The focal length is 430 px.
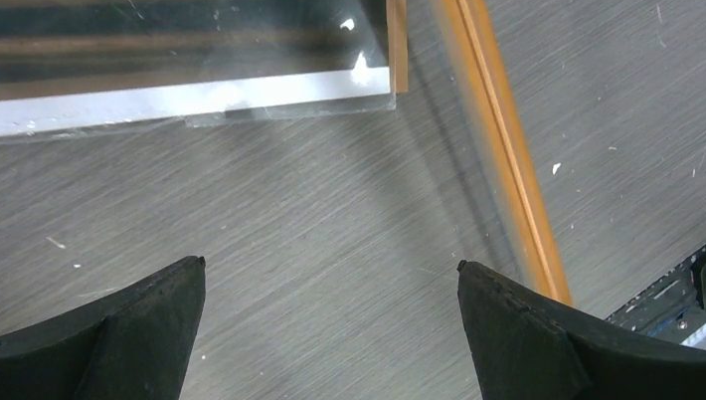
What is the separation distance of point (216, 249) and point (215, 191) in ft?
0.126

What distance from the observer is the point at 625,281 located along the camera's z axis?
17.60 inches

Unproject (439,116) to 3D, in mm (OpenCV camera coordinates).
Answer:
(61, -59, 313)

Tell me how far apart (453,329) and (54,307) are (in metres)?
0.298

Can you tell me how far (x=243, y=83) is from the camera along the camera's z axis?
0.825 ft

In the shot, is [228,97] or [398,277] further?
[398,277]

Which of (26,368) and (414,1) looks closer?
(26,368)

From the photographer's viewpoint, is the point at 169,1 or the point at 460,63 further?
the point at 460,63

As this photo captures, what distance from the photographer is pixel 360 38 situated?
27.3 centimetres

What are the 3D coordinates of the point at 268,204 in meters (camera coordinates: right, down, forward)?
(-0.055, 0.003, 0.280)

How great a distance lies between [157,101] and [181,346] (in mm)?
161

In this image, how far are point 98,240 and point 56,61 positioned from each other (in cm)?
10.0

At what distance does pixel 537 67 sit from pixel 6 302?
38.8 centimetres

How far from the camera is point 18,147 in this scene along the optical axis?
21.9 cm

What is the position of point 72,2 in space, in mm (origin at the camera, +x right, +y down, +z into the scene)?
(-140, -99, 210)

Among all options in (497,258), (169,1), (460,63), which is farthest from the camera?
(497,258)

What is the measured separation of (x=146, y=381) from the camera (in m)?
0.100

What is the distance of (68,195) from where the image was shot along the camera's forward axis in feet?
0.767

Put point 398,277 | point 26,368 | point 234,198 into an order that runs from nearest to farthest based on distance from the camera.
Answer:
1. point 26,368
2. point 234,198
3. point 398,277

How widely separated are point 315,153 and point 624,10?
28.0cm

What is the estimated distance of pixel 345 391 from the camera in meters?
0.345

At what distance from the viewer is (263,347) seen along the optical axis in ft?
1.002

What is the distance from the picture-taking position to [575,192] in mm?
386
